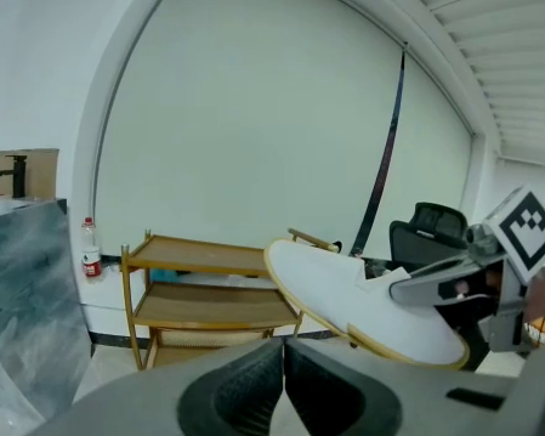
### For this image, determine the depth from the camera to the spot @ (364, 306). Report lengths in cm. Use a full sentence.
The z-distance from the camera to the spot @ (364, 306) is 17.7 centimeters.

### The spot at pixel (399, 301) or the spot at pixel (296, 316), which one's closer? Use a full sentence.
From the camera's viewpoint, the closer of the spot at pixel (296, 316) and the spot at pixel (399, 301) is the spot at pixel (399, 301).

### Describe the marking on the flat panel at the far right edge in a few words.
Black-and-white square fiducial pattern

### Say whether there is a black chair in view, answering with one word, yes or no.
Yes

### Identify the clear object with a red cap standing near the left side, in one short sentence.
It is a plastic bottle.

